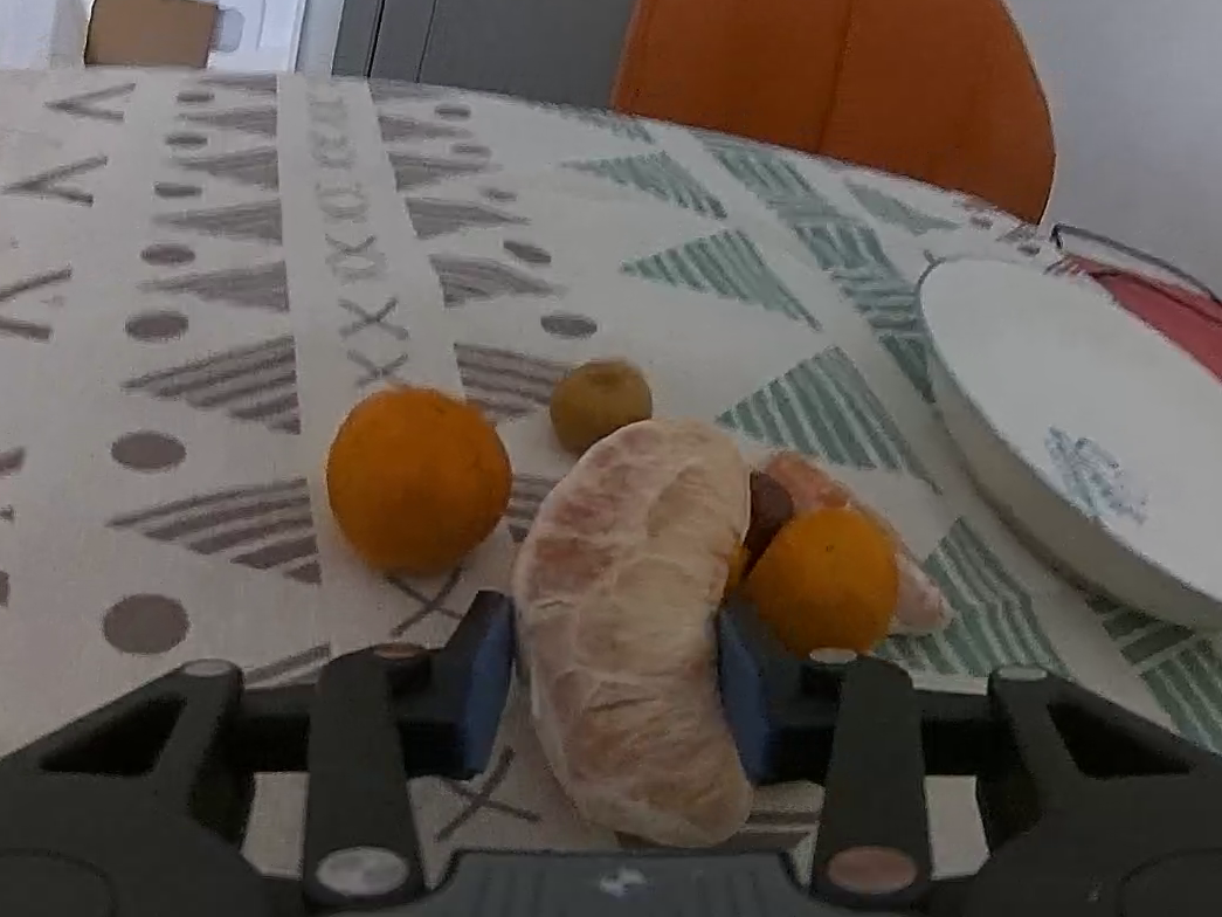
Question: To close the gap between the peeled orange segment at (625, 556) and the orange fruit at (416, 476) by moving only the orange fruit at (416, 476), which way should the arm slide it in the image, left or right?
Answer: right

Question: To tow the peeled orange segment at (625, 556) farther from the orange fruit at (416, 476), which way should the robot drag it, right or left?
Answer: right

